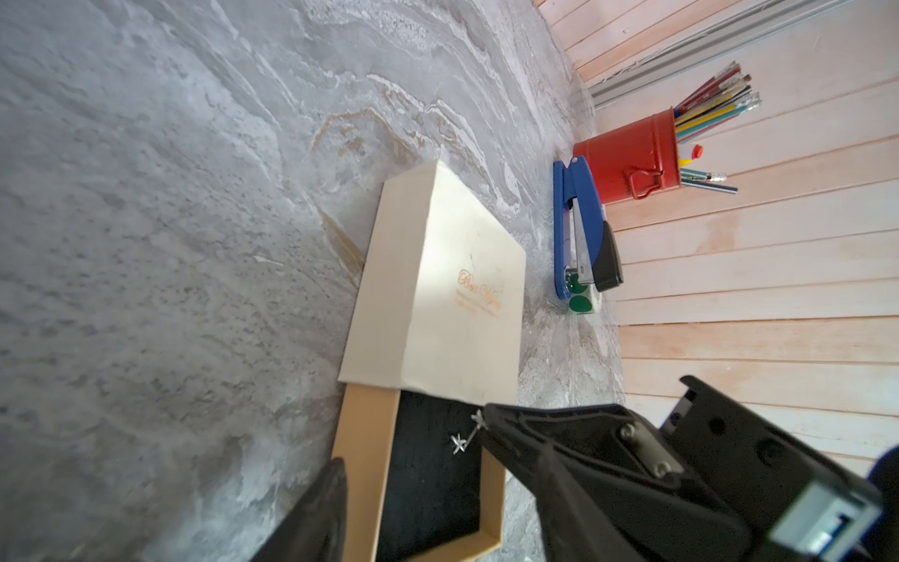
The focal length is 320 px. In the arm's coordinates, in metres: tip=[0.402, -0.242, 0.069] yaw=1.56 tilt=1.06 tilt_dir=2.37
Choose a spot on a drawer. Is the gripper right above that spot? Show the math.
Drawer: pixel (367, 462)
Where the gripper would land: (389, 452)
Offset right in the picture ~ -0.005 m
Offset up in the picture ~ -0.002 m
Picture right, in the arm's axes = (cos(yaw), sin(yaw)) = (cos(1.56), sin(1.56)) = (0.011, 1.000)
Picture up, in the arm's axes = (-sin(yaw), cos(yaw)) = (-1.000, 0.011)
Move = offset right * picture right + offset up * picture up = -0.005 * (0.011, 1.000) + (-0.002) * (-1.000, 0.011) = (0.002, -0.005) m
Goal = tip + move = (0.402, -0.242) + (0.002, -0.005) = (0.404, -0.247) m
Distance to move = sqrt(0.002**2 + (-0.005)**2) = 0.005 m
Lined up (within 0.02 m)? 0.005 < 0.02, so yes
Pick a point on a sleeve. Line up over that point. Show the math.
Sleeve: pixel (437, 292)
Where the gripper would land: (389, 452)
Offset right in the picture ~ 0.015 m
Offset up in the picture ~ 0.054 m
Picture right, in the arm's axes = (cos(yaw), sin(yaw)) = (cos(1.56), sin(1.56)) = (0.011, 1.000)
Picture up, in the arm's axes = (-sin(yaw), cos(yaw)) = (-1.000, 0.011)
Move = offset right * picture right + offset up * picture up = 0.015 * (0.011, 1.000) + 0.054 * (-1.000, 0.011) = (-0.054, 0.016) m
Goal = tip + move = (0.402, -0.242) + (-0.054, 0.016) = (0.348, -0.226) m
Distance to move = sqrt((-0.054)**2 + 0.016**2) = 0.056 m
Lined up before the move (within 0.02 m)? 0.056 >= 0.02, so no
